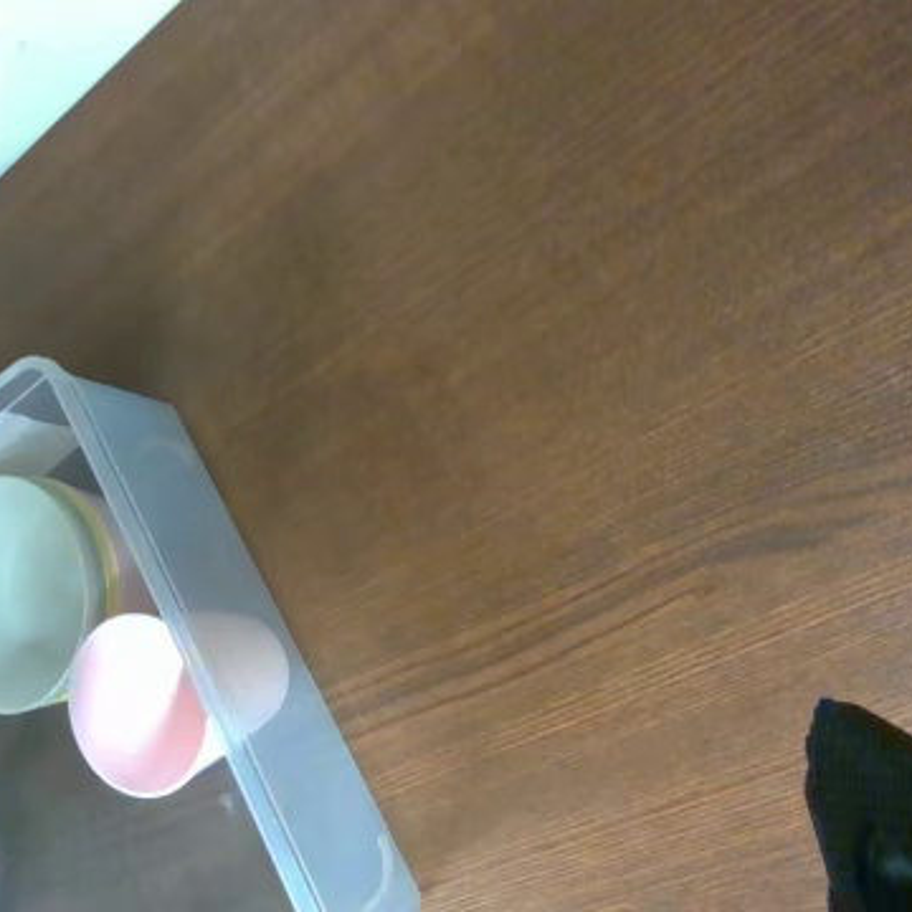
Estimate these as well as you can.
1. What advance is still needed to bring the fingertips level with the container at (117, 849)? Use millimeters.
about 258mm
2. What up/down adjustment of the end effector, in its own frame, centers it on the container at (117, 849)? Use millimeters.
329mm down
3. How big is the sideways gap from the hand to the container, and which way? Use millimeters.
147mm left
